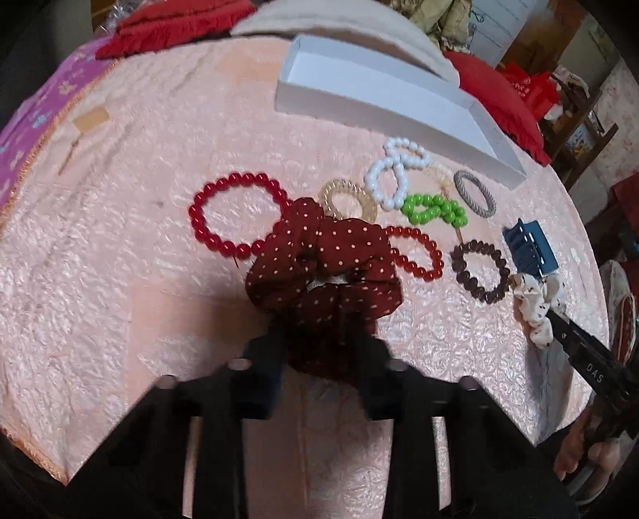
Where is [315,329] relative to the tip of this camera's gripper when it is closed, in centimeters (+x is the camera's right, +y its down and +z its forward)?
(0.0, -0.4, -2.0)

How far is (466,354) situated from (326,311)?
116 mm

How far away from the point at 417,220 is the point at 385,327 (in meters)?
0.087

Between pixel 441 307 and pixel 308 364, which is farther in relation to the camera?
pixel 441 307

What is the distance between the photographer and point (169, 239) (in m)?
0.130

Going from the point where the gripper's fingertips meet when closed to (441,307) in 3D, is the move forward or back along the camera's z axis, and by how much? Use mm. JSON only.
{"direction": "forward", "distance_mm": 24}

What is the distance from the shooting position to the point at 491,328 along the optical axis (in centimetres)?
15.7

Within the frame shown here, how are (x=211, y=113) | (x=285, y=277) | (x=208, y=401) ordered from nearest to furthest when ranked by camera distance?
1. (x=208, y=401)
2. (x=285, y=277)
3. (x=211, y=113)

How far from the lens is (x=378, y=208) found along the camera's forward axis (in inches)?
6.93

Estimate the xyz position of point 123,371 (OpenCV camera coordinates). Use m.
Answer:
(-0.105, 0.060, 0.094)

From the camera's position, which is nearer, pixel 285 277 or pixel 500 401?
pixel 285 277

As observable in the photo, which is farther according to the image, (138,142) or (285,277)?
(138,142)

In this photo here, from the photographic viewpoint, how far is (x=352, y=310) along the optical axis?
0.112m

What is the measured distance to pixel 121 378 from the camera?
92 millimetres

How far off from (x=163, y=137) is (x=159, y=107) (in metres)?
0.060

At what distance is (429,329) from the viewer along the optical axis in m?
0.146

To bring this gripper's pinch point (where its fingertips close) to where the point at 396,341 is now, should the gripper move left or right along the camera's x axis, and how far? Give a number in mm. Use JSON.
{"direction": "right", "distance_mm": 49}

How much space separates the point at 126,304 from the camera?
0.356 feet

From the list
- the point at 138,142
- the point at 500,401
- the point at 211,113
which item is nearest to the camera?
the point at 500,401

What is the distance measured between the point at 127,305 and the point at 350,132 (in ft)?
0.738

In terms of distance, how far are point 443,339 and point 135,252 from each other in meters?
0.206

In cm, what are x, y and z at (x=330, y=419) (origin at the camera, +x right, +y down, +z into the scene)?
(0.8, 8.4, 11.2)

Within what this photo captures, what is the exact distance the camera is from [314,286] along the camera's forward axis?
12.4 centimetres

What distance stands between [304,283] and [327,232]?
0.028 m

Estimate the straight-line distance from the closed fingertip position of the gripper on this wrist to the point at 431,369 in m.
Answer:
0.081

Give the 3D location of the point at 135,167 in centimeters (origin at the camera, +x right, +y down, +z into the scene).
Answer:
(-14.1, -7.3, 14.4)

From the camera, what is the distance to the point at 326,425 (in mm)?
110
